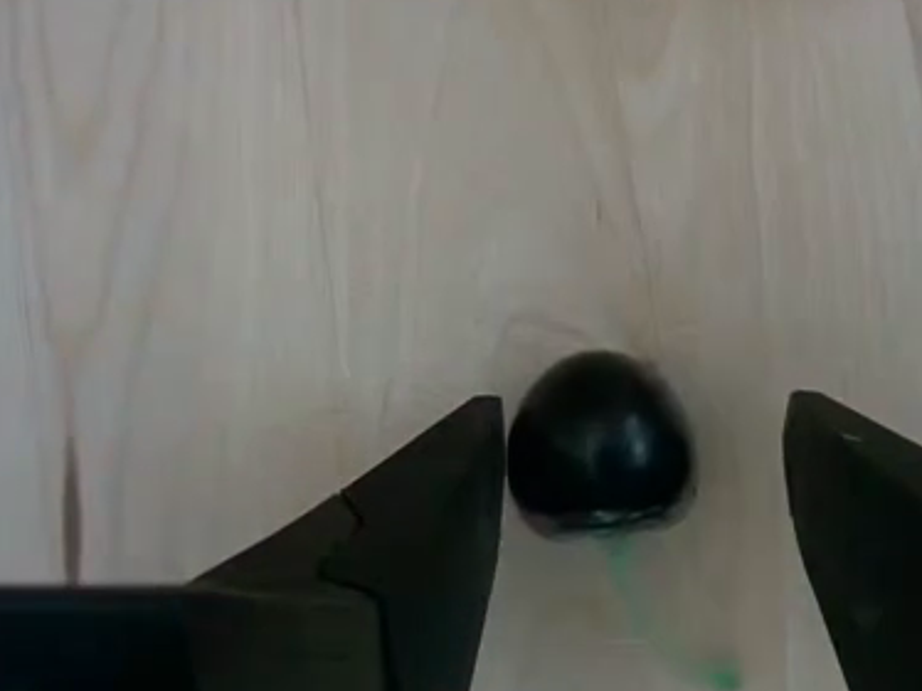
[request] Depth reading at the small dark round fruit?
[reply] 10.0 cm
[request] how wide is the small dark round fruit, more than 5 cm? Reply YES or NO.
[reply] NO
